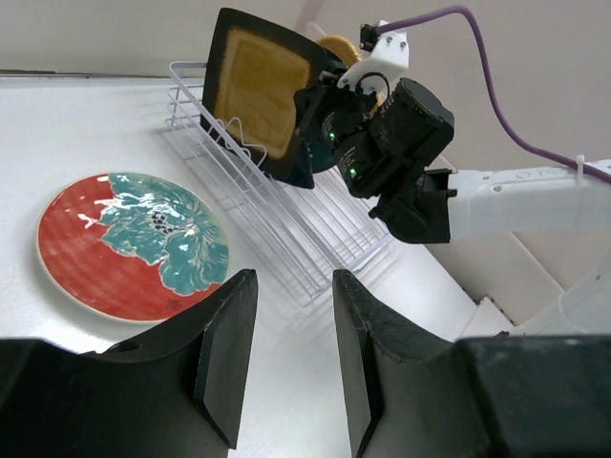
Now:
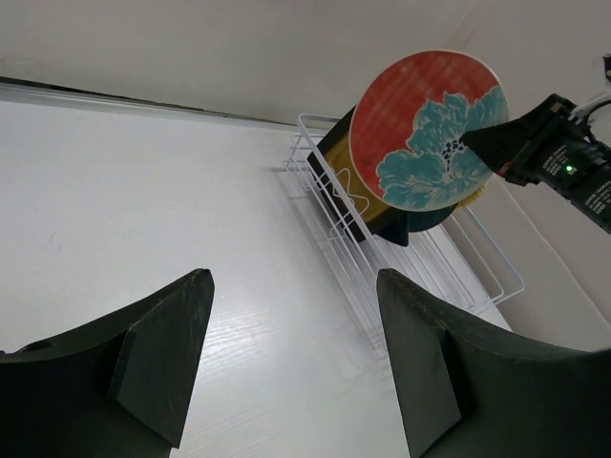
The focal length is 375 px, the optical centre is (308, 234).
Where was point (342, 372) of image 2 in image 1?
[270, 329]
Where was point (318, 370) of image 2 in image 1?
hidden
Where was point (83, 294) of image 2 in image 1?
out of view
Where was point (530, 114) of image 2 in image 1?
moved
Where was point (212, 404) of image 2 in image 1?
hidden
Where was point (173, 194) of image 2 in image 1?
[33, 180]
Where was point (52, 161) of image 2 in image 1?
out of view
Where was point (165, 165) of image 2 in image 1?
[14, 147]
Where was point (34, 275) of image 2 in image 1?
out of view
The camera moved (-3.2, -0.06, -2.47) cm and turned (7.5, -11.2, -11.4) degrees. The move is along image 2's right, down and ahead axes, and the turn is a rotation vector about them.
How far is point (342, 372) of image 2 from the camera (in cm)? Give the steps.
In image 1: (270, 329)
Lens distortion: small
Corrected for the turn = (270, 329) rotated by (-7.5, 11.2, 11.4) degrees = (319, 380)
Disparity in x = 319 - 342 = -23 px
Pixels from centre = 319 - 308 = 11 px
Depth = (focal length * move right - pixels from centre * move ahead) / disparity = (375 * (-3.2) - 11 * (-2.47)) / (-23) = (-1200 - (-27.17)) / (-23) = -1172.83 / (-23) = 51.0 cm
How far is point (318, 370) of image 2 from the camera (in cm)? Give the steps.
In image 1: hidden, so can't triangulate
Depth by eye ≈ 48.3 cm
